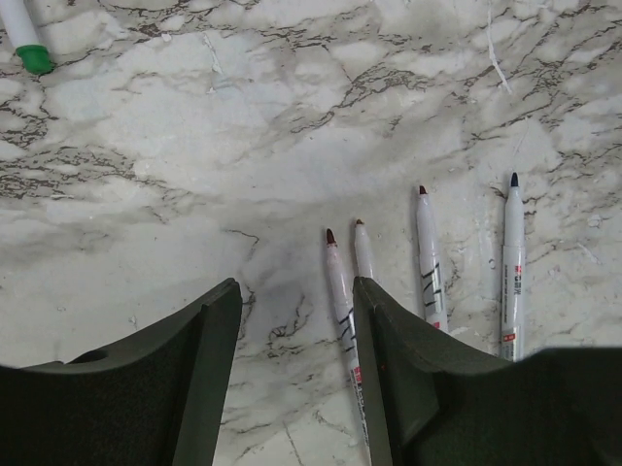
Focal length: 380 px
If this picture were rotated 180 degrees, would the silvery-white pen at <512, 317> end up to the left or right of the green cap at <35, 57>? left
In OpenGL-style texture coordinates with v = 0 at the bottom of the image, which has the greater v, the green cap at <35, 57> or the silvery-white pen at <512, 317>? the green cap
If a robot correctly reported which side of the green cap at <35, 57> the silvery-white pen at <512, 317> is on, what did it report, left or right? right
